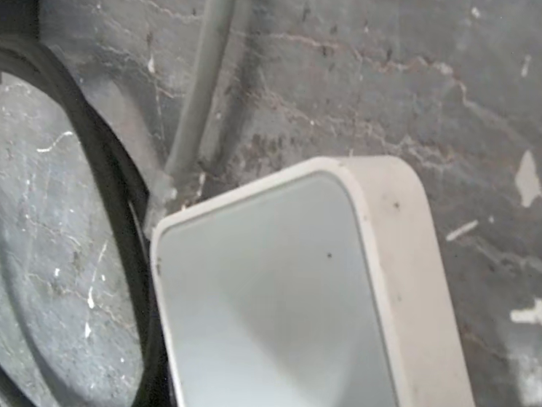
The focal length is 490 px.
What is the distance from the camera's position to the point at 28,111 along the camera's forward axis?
24.4 centimetres

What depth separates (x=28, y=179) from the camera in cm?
25.0

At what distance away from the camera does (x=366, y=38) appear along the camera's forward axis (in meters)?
0.108

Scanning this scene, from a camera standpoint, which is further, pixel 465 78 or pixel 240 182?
pixel 240 182

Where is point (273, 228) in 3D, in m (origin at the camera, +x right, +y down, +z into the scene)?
(0.002, 0.005, 0.101)

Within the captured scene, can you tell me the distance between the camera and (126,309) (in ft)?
0.648

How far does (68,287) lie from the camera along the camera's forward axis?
0.754ft

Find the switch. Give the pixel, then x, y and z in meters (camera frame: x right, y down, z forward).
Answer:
(283, 303), at (0.004, 0.019, 0.101)

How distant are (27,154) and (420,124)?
7.80 inches

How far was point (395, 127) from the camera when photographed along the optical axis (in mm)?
104

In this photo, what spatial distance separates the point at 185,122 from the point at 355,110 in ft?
0.193

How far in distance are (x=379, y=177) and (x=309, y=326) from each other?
0.030 m

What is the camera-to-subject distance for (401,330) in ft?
0.271

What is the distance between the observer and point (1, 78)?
261 mm

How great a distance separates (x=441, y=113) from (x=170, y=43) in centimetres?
9.7

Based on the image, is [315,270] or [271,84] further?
[271,84]

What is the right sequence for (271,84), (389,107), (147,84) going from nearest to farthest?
(389,107) → (271,84) → (147,84)

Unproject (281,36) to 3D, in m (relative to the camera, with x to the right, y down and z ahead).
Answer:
(0.004, -0.039, 0.127)
